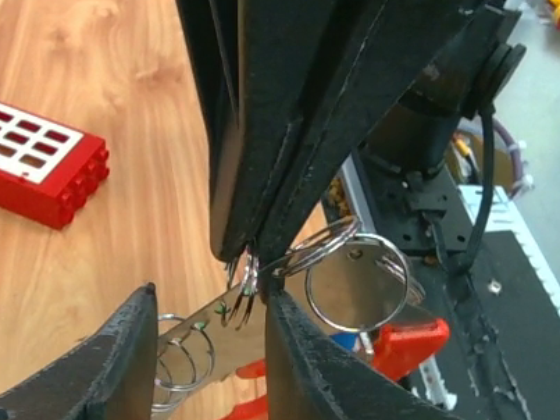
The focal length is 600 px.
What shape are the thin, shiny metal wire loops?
round rings
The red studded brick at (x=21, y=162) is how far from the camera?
~37.1 cm.
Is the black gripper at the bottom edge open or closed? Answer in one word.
open
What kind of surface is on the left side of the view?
a wood-grain tabletop
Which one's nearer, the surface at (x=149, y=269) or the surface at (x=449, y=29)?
The surface at (x=449, y=29).
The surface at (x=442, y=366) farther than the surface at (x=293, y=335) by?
~25.5 cm.
